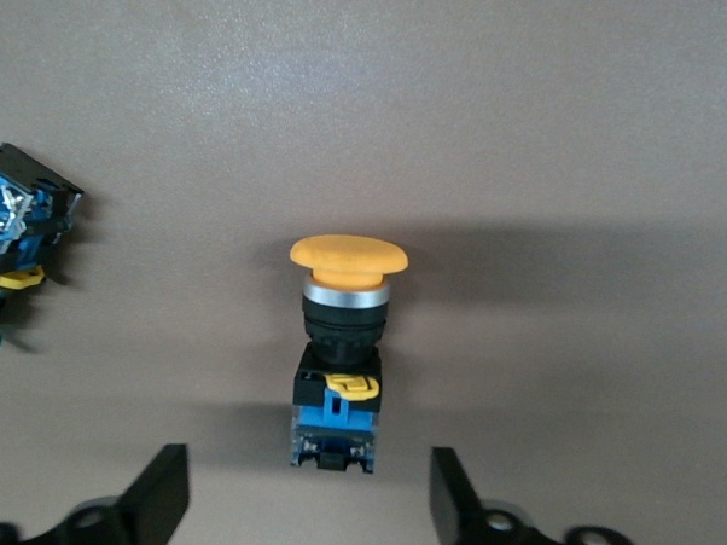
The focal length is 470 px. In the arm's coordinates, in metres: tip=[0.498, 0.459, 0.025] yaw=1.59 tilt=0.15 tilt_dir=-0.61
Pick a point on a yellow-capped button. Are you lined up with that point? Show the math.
Yellow-capped button: pixel (343, 364)
Where the gripper would land: (312, 462)
Gap right in the picture ≈ 0.011 m
Gap up in the picture ≈ 0.036 m
Picture right, in the arm's axes = (cos(yaw), sin(yaw)) = (cos(1.59), sin(1.59)) = (-0.019, 1.000)
Picture up, in the arm's axes = (-sin(yaw), cos(yaw)) = (-1.000, -0.019)
Move = gap right · picture right + gap up · picture up = 0.011 · (-0.019, 1.000) + 0.036 · (-1.000, -0.019) = (-0.036, 0.010) m
New position = tip + move = (0.498, 0.459) + (-0.036, 0.010) = (0.462, 0.469) m
Distance to move = √((-0.036)² + 0.010²) = 0.037 m
Lined up (within 0.02 m)? 0.037 ≥ 0.02, so no
